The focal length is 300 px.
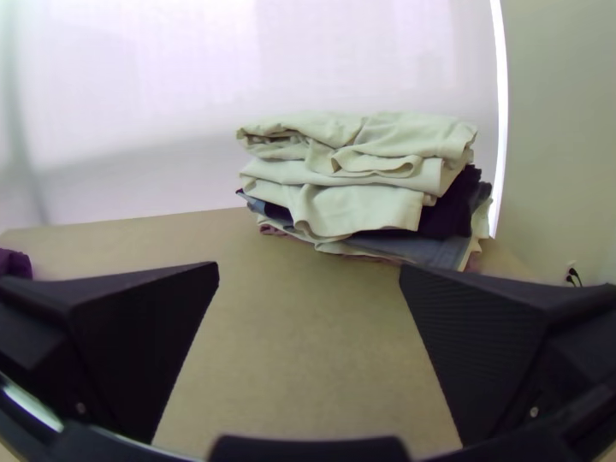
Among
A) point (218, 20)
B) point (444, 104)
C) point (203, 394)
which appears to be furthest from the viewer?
point (444, 104)

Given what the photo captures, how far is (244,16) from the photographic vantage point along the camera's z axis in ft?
1.523

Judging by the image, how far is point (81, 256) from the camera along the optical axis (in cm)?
41.5

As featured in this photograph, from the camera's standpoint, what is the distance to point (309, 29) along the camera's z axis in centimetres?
48.4

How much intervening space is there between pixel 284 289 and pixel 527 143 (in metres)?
0.699

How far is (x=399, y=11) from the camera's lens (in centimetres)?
46.8

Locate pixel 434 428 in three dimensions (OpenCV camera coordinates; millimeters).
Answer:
(84, 138, 154)

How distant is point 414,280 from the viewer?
10.0 cm

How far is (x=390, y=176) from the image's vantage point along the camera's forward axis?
0.263 metres

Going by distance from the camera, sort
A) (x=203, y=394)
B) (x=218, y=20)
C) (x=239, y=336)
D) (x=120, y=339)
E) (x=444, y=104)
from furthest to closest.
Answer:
(x=444, y=104)
(x=218, y=20)
(x=239, y=336)
(x=203, y=394)
(x=120, y=339)

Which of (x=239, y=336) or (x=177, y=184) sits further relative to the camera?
(x=177, y=184)

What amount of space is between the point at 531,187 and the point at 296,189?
25.95 inches

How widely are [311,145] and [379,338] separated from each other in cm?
22.4

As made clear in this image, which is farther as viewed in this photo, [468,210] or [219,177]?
[219,177]

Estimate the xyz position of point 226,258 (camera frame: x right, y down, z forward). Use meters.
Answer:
(-0.111, 0.039, 0.391)

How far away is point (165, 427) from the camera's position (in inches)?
6.57

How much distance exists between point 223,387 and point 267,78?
534 millimetres

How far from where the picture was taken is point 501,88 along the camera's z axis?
1.771 ft

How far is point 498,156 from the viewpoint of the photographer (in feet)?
2.039

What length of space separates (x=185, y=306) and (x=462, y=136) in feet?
0.872

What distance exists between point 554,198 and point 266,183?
0.720m

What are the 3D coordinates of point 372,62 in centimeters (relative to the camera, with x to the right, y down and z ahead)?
(13.3, -34.0, 51.9)
